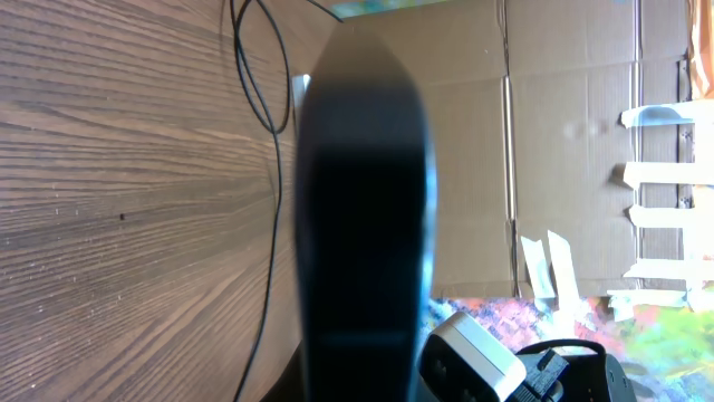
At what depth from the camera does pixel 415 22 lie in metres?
0.961

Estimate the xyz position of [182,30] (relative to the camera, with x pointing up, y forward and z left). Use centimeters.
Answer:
(16.8, 35.2, 17.2)

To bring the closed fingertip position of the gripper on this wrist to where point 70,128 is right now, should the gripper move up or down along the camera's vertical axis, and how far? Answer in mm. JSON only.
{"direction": "up", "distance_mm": 82}

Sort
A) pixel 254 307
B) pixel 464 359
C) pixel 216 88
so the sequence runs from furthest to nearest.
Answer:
pixel 254 307 > pixel 216 88 > pixel 464 359

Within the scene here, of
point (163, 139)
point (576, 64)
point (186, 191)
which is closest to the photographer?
point (163, 139)

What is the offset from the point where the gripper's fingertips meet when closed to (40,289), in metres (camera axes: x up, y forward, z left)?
(-0.018, 0.116, 0.186)

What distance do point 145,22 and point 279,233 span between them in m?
0.317

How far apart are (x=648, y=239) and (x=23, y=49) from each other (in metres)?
1.191

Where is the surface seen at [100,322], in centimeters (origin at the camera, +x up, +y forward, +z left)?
(-8.3, 24.8, 17.7)

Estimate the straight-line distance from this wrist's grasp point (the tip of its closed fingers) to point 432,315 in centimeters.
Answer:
102.0

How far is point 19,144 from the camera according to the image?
8.07 inches

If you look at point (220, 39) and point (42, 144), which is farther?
point (220, 39)

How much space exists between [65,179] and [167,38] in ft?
0.556

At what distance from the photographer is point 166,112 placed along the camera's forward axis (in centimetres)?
32.4

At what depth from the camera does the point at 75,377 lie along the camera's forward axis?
0.748 feet

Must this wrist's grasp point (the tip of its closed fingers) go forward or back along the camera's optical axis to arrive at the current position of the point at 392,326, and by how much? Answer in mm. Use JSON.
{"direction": "back", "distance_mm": 43}

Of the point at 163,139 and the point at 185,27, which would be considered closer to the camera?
the point at 163,139

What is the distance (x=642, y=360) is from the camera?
965 mm

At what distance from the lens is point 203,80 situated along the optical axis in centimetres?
38.2

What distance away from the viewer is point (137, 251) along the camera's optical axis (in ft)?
0.926

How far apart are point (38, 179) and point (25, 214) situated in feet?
0.074

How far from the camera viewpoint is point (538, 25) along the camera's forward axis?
2.981 ft

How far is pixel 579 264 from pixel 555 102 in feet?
1.412

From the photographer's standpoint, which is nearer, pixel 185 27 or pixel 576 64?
pixel 185 27

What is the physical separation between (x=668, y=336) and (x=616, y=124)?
575 millimetres

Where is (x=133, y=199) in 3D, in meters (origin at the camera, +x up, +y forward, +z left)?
(0.002, 0.282, 0.176)

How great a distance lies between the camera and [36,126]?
0.214 meters
